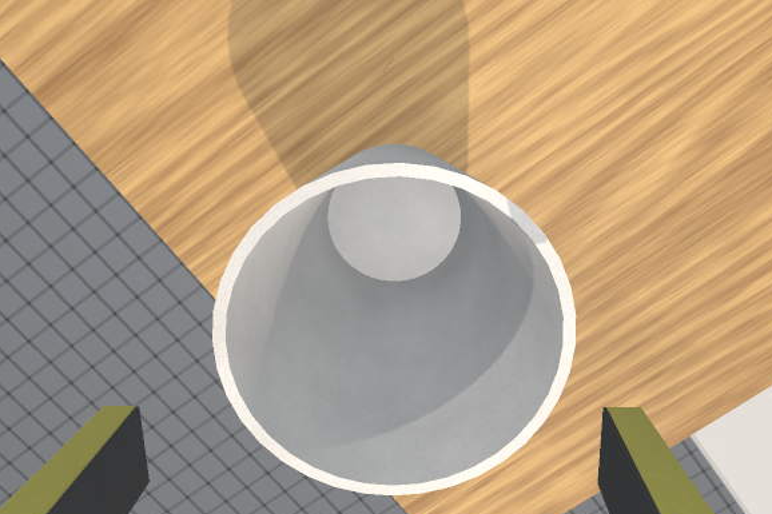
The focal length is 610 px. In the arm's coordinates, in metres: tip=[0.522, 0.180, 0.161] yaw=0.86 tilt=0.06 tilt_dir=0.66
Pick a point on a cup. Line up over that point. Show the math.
Cup: pixel (394, 326)
Going straight down, the gripper lands at: (383, 212)
Offset right in the picture ≈ 0.003 m
Offset up in the picture ≈ -0.033 m
Picture right, in the arm's axes = (cos(yaw), sin(yaw)) = (cos(0.86), sin(0.86)) = (0.652, 0.758)
Picture up, in the arm's axes = (-sin(yaw), cos(yaw)) = (-0.758, 0.652)
Move = offset right * picture right + offset up * picture up = 0.003 * (0.652, 0.758) + (-0.033) * (-0.758, 0.652) = (0.027, -0.019) m
New position = tip + move = (0.522, 0.180) + (0.027, -0.019) = (0.549, 0.161) m
Distance to move = sqrt(0.027^2 + (-0.019)^2) = 0.033 m
Lined up before moving (within 0.02 m)? 0.033 >= 0.02, so no
